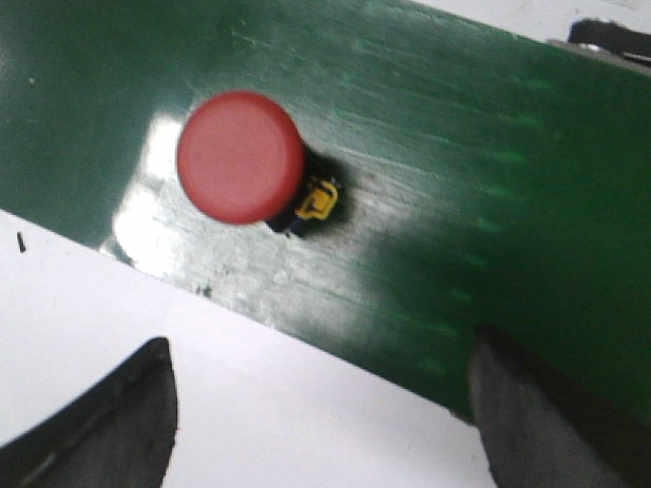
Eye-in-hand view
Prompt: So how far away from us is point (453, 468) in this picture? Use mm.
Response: Around 282 mm

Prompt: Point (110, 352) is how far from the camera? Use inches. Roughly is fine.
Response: Around 12 in

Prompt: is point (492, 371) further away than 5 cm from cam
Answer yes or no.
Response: Yes

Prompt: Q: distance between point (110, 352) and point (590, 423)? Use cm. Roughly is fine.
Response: Around 29 cm

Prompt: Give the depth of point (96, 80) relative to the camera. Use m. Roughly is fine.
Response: Around 0.23 m

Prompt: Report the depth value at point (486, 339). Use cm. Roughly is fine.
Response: Around 11 cm

